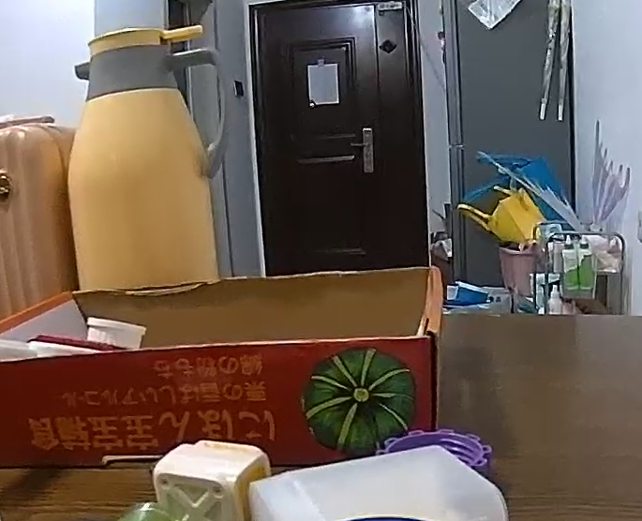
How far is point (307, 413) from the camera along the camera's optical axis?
35.5cm

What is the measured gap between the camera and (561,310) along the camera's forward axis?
2070 mm

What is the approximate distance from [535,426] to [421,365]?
10.4 centimetres

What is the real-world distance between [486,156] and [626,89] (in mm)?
864

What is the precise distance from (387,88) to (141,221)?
169.95 inches

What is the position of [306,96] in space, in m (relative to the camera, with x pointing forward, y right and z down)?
(4.872, -0.114, -1.176)

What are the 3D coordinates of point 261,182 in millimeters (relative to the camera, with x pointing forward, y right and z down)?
(5000, -430, -570)

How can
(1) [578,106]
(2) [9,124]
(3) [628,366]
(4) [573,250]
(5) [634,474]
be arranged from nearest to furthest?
(5) [634,474] < (3) [628,366] < (2) [9,124] < (4) [573,250] < (1) [578,106]

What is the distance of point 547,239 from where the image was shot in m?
2.31

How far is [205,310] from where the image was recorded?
0.59 meters

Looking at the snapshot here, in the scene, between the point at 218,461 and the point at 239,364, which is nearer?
the point at 218,461

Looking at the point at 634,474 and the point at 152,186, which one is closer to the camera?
the point at 634,474

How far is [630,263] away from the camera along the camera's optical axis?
1.99m

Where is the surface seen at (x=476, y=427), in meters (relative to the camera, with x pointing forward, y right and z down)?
(0.401, 0.093, 0.099)

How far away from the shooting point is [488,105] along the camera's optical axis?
303.7 centimetres

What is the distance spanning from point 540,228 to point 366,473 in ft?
7.33

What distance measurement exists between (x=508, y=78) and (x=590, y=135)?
0.58 m

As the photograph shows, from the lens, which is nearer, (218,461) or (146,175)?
(218,461)

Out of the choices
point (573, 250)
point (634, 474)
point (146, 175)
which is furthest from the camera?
point (573, 250)

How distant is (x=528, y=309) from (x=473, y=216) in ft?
1.84

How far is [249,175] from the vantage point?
16.111 feet

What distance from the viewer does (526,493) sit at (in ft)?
1.03

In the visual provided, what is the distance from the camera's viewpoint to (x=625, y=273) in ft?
6.69
